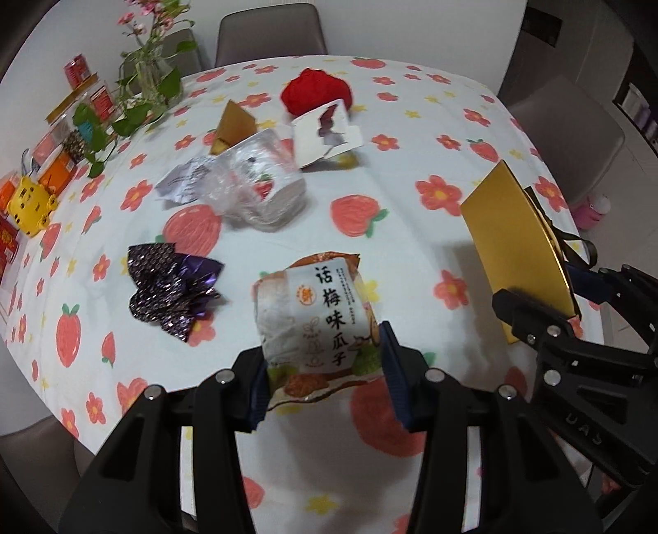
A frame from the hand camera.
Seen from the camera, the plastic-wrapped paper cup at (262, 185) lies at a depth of 18.9 centimeters.
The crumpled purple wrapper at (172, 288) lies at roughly 17.2 centimeters from the camera.
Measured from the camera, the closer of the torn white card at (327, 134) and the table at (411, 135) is the torn white card.
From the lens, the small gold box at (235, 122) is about 25.1 centimeters away.
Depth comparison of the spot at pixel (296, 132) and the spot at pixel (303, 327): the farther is the spot at pixel (296, 132).
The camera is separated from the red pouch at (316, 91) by 24.1 centimeters.
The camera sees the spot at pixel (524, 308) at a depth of 9.8 centimeters.
